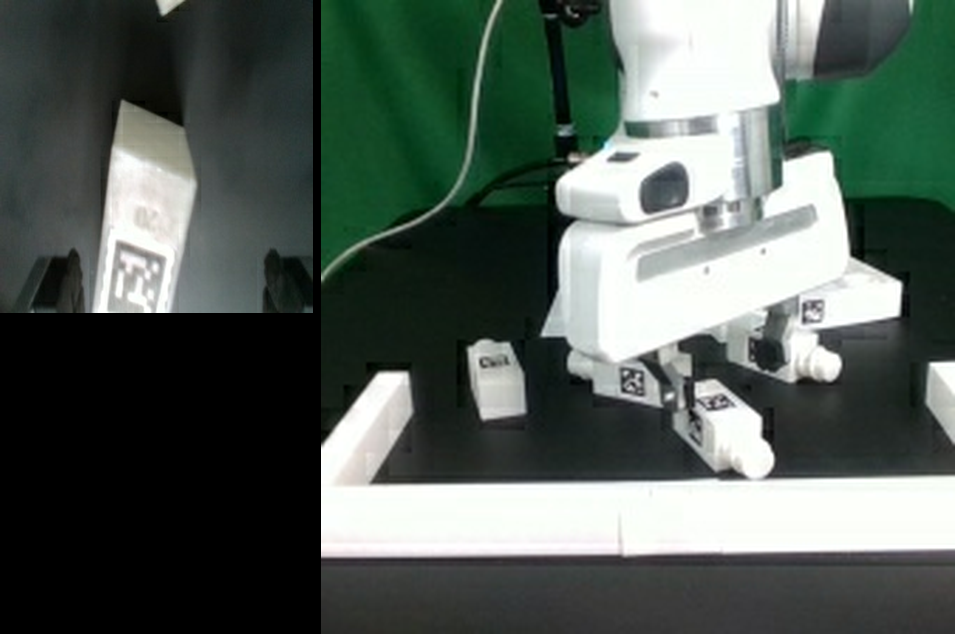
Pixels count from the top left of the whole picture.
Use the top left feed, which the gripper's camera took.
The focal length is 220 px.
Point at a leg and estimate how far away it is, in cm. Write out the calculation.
Position in the image: (147, 196)
Edges: (106, 206), (190, 216)
Size in the image = √((190 - 106)² + (216 - 206)²) = 85 px
Physical size ≈ 3.0 cm
Distance = focal length · physical size / size in the image = 220 · 3.0 / 85 = 7.8 cm
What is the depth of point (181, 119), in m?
0.10
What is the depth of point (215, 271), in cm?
12.3
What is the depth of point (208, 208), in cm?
11.4
